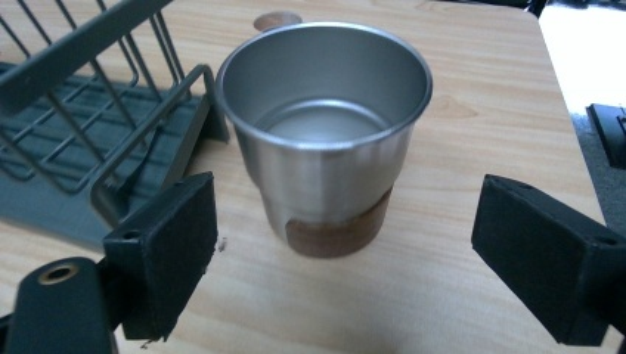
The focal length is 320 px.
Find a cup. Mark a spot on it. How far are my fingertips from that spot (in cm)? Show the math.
Where the fingertips would meet: pixel (337, 195), depth ≈ 11.2 cm
Cup: pixel (325, 83), depth ≈ 15.3 cm
Ahead = object depth − fingertip depth = 15.3 − 11.2 = 4.1 cm
Right of the fingertips ≈ -0.3 cm
Down from the fingertips ≈ -5.1 cm
Straight-line distance = √(ahead² + right² + down²) = √(4.1² + (-0.3)² + (-5.1)²) = 6.6 cm
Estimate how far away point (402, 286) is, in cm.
15.0
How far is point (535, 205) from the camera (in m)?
0.069
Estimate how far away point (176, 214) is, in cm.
6.9
